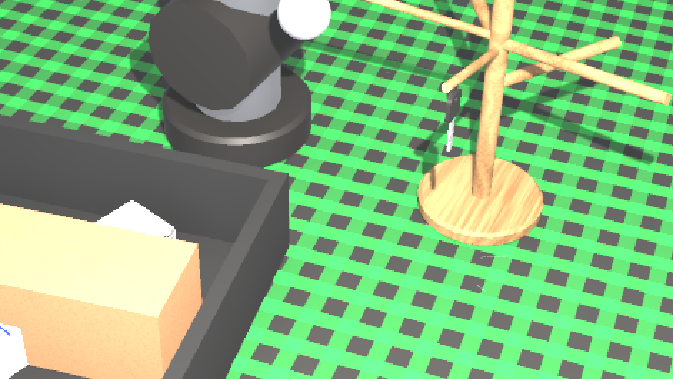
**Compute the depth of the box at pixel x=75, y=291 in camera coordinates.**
825 millimetres.

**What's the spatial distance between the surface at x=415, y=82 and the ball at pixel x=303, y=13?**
Somewhere around 269 millimetres.

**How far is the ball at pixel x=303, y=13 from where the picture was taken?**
About 902 millimetres.

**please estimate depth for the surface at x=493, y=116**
Roughly 950 millimetres.

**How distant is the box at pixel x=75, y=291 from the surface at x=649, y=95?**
Close to 405 millimetres.

